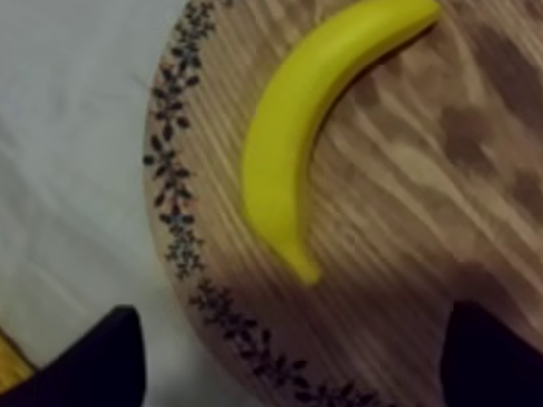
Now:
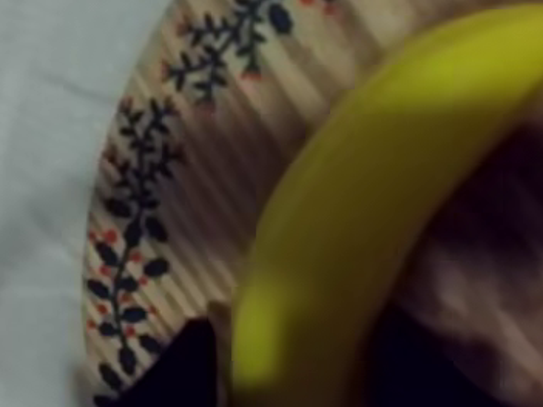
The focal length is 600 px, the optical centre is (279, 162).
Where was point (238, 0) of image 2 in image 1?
out of view
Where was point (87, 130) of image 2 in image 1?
[163, 20]
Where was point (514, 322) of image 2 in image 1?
[361, 110]
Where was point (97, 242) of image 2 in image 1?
[160, 72]
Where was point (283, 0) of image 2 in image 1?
out of view
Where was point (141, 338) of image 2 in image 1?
[174, 122]
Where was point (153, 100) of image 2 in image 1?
[201, 4]
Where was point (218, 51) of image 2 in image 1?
out of view
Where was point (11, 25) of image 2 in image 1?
out of view
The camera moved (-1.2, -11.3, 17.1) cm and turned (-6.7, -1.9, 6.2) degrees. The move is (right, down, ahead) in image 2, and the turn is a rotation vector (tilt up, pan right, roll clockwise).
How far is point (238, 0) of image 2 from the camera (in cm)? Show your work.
Same point in image 1: out of view, so can't triangulate
Depth by eye ≈ 15.5 cm
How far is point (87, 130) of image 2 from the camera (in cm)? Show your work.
Same point in image 1: (163, 20)
Lens distortion: too large to triangulate
Depth by eye ≈ 18.2 cm
